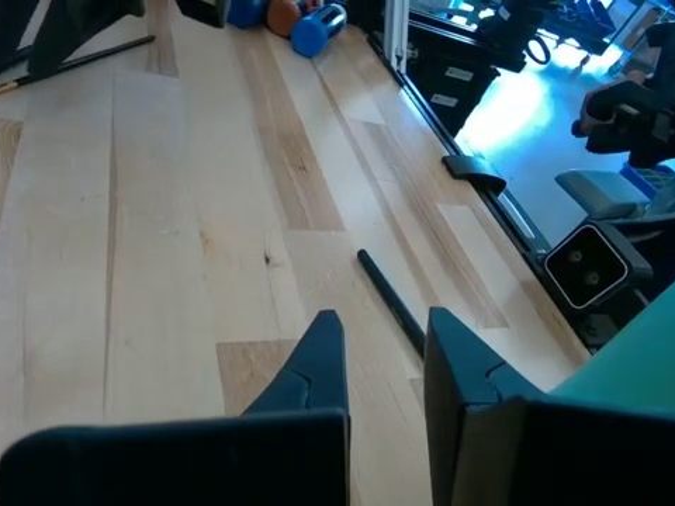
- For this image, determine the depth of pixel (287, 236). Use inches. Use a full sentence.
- The distance from the camera to pixel (287, 236) is 10 in.
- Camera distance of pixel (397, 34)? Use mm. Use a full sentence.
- From where the picture was taken, pixel (397, 34) is about 510 mm away.
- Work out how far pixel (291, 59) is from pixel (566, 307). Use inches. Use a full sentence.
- Pixel (291, 59) and pixel (566, 307) are 13 in apart.
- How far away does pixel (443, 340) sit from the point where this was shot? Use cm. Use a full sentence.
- In camera coordinates, pixel (443, 340) has a depth of 9 cm.
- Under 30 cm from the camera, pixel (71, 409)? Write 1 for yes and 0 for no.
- 1
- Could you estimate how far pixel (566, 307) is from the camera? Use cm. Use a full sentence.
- Relative to the camera, pixel (566, 307) sits at a depth of 30 cm.
